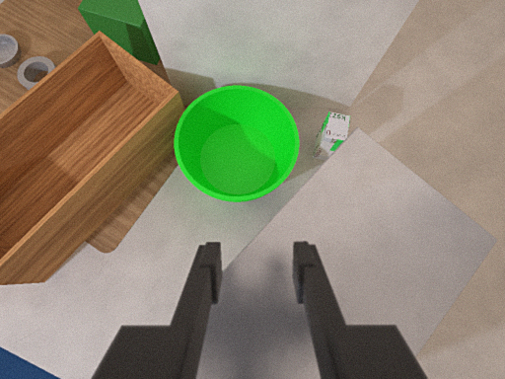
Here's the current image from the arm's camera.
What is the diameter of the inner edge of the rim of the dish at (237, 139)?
about 0.131 m

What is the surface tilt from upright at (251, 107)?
about 17 degrees

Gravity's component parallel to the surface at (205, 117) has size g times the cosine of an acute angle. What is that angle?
about 18 degrees

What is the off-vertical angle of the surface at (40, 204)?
about 90 degrees

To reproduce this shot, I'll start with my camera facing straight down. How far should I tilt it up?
about 15 degrees

